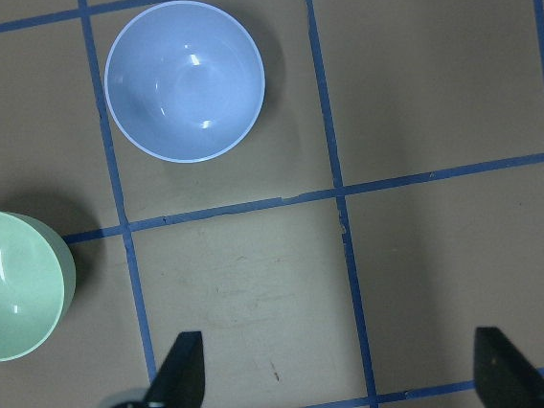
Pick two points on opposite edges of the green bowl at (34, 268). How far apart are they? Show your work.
Real span ≈ 12.9 cm
Edges: (33, 349), (34, 218)
Span in the image = √((34 − 33)² + (349 − 218)²) = 131 px
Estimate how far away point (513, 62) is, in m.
0.479
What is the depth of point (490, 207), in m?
0.488
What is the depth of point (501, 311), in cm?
49.4
